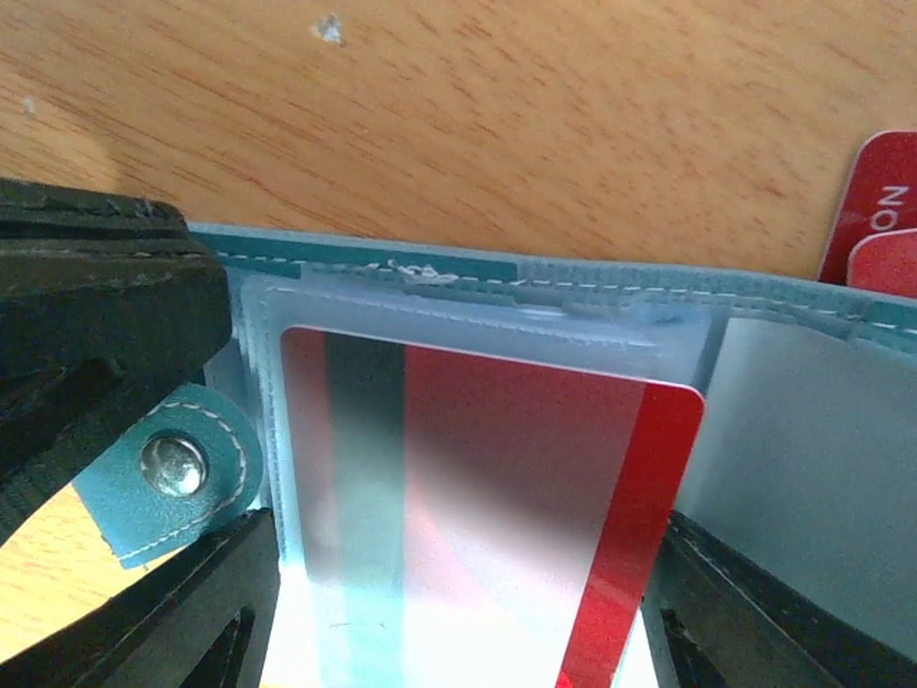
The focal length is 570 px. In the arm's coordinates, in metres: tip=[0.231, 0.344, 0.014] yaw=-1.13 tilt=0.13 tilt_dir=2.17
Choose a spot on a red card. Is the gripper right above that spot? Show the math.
Red card: at (883, 258)
Spot straight below the gripper: (458, 539)
Gap right in the image: about 0.052 m
Gap up in the image: about 0.052 m
Image right, in the arm's axes = (cos(yaw), sin(yaw)) = (cos(-1.13), sin(-1.13)) = (0.427, -0.904)
Image up, in the arm's axes = (-sin(yaw), cos(yaw)) = (0.904, 0.427)
Move = gap right * image right + gap up * image up = 0.052 * (0.427, -0.904) + 0.052 * (0.904, 0.427) = (0.069, -0.025) m
Target = tip + move = (0.231, 0.344) + (0.069, -0.025) = (0.300, 0.319) m
Length of the move = sqrt(0.069^2 + (-0.025)^2) = 0.073 m
Lined up (within 0.02 m)? 0.073 >= 0.02, so no
